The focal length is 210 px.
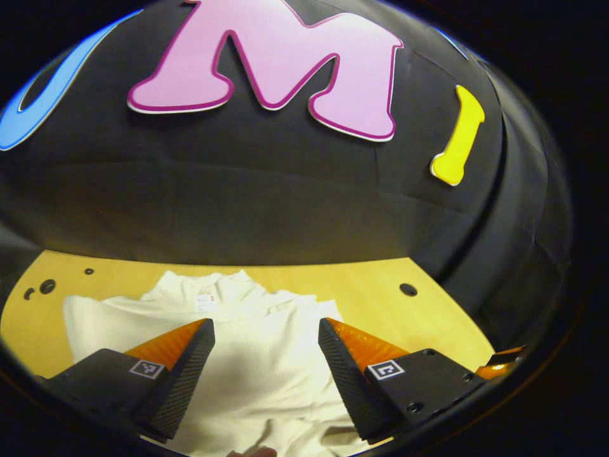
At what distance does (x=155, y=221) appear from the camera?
0.791 ft

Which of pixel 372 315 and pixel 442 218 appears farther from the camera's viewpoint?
pixel 442 218

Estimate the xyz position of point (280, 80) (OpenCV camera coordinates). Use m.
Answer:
(-0.016, -0.184, 0.166)

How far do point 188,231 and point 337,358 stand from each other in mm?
275

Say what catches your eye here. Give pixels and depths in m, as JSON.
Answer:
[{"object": "wooden table", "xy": [370, 298], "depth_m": 0.400}, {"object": "cream long-sleeved garment", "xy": [250, 355], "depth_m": 0.225}]

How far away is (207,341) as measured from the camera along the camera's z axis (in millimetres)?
106

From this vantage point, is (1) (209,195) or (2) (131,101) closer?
(2) (131,101)

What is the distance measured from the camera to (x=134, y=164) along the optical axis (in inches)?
6.82

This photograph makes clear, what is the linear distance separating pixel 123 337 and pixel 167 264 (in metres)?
0.21

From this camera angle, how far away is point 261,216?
288 mm

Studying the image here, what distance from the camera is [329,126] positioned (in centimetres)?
22.4

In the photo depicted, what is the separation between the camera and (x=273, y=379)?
190 mm

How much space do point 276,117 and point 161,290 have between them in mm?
359

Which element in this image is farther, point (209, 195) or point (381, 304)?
point (381, 304)

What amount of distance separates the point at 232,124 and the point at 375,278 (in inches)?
18.10

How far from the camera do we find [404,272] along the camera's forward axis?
1.690ft

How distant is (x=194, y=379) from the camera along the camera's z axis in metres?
0.07

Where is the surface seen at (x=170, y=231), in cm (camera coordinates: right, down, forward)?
(-20.3, 0.5, 26.2)
